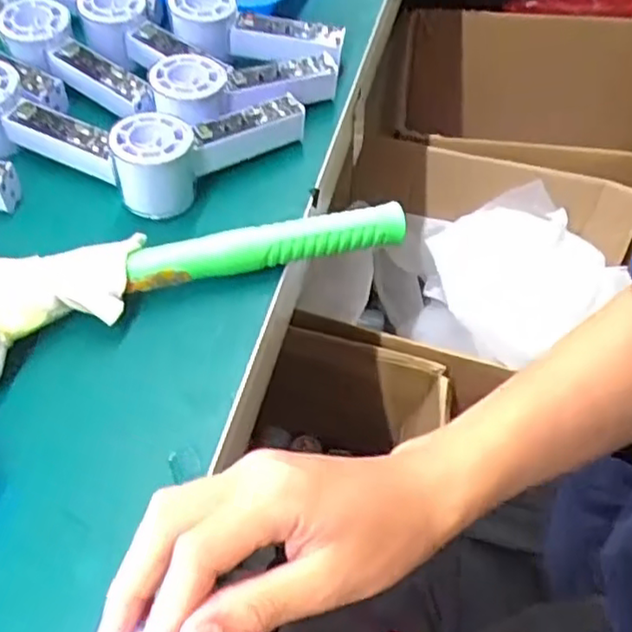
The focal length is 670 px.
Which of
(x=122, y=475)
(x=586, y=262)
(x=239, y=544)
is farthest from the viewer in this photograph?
(x=586, y=262)

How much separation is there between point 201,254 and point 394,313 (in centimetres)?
74.1

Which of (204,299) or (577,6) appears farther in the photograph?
(577,6)

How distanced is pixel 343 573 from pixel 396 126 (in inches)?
33.92

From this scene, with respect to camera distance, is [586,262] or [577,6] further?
[577,6]

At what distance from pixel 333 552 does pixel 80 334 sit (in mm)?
244

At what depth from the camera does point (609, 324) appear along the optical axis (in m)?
0.389

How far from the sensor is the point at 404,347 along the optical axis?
79.8 cm

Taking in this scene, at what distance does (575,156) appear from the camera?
0.985 meters

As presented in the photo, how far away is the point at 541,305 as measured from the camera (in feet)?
3.172

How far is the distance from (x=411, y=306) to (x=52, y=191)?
2.388 feet

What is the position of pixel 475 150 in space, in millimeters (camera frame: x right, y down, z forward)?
(241, -251, 1012)

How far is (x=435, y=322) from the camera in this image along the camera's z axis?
105.1 cm

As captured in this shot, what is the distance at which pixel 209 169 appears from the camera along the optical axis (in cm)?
50.4

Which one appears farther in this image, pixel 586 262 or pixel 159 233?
pixel 586 262

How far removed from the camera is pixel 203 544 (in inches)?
10.23

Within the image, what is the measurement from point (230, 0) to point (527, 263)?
58.7 centimetres

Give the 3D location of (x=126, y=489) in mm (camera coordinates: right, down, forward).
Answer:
(-111, 101, 391)

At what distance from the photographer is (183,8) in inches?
22.10

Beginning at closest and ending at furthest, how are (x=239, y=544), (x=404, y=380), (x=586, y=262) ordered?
(x=239, y=544) → (x=404, y=380) → (x=586, y=262)

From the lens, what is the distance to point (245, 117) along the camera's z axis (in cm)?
51.7

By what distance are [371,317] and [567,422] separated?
0.882 metres

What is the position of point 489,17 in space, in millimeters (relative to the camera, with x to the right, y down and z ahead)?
(335, -576, 1293)
